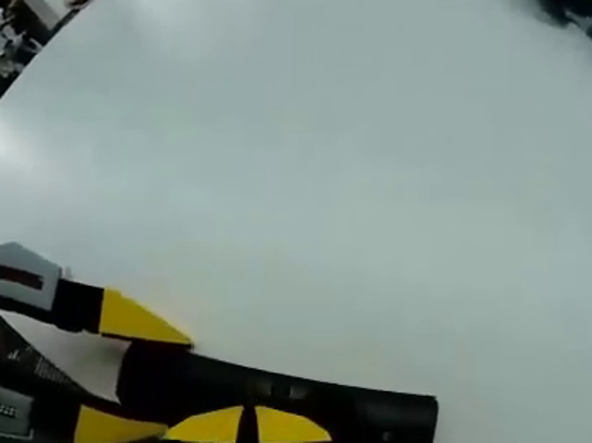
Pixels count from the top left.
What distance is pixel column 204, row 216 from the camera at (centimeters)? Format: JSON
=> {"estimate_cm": 18.6}
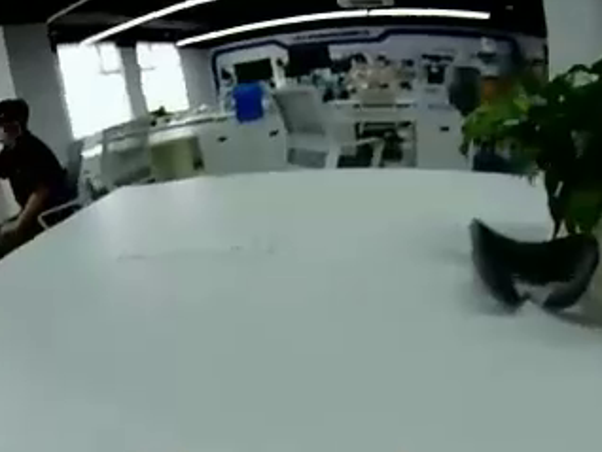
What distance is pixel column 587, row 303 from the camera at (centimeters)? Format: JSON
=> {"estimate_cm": 41.7}
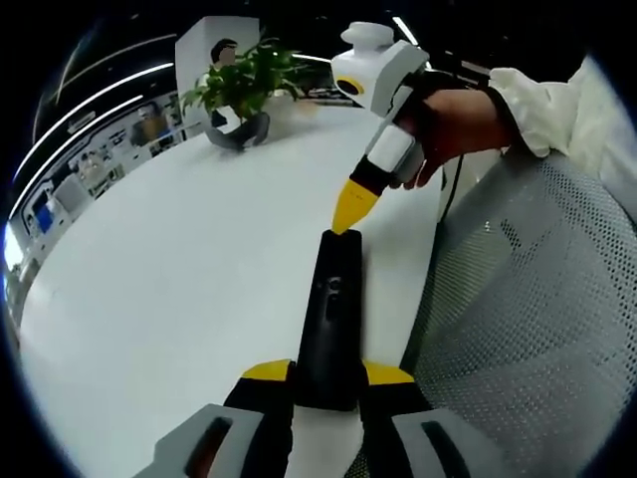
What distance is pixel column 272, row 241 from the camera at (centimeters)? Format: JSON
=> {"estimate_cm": 20.9}
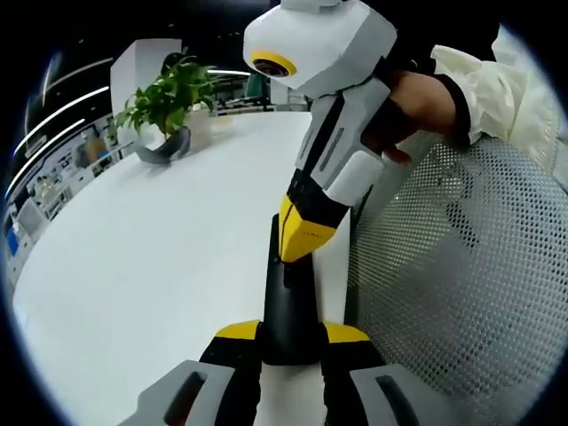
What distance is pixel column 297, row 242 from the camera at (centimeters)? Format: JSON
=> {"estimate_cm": 11.8}
